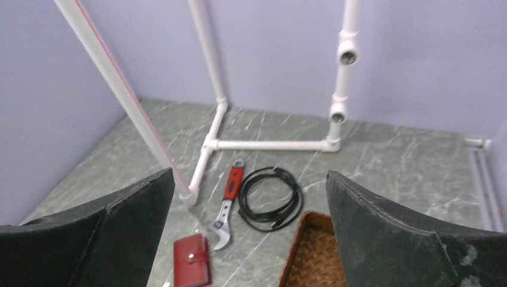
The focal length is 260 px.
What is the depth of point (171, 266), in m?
0.567
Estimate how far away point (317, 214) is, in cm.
51.8
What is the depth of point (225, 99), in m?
0.899
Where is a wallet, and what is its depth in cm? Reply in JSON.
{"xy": [192, 264], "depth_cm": 53.1}
